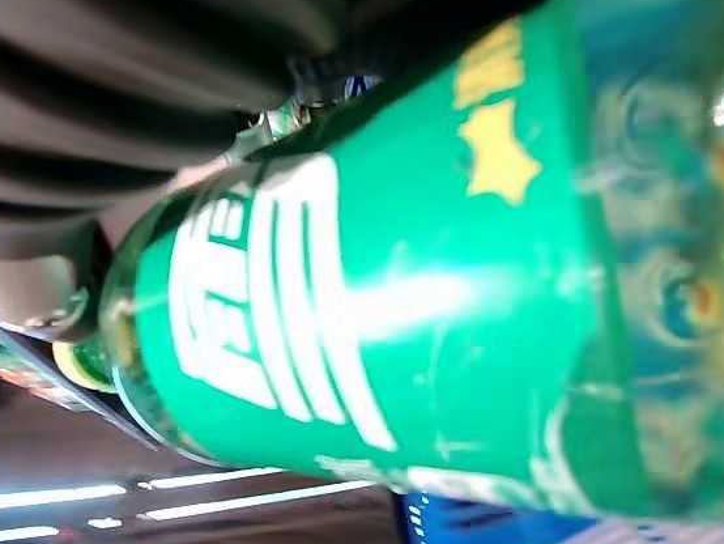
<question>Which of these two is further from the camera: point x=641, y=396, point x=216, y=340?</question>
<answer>Point x=216, y=340, I'd say.</answer>
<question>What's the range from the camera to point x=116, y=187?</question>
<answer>The depth is 2.6 inches.</answer>
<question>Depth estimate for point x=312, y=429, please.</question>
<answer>It's roughly 2.5 inches from the lens.</answer>
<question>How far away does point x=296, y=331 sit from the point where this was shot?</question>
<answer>The camera is 2.3 inches from point x=296, y=331.</answer>
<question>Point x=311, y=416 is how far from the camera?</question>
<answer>I'd say 2.4 inches.</answer>
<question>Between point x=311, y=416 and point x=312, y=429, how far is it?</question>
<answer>Around 0.1 inches, point to point.</answer>
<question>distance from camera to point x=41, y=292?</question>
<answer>That's 3.2 inches.</answer>
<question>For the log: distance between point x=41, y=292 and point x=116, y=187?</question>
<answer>Roughly 1.4 inches in a straight line.</answer>
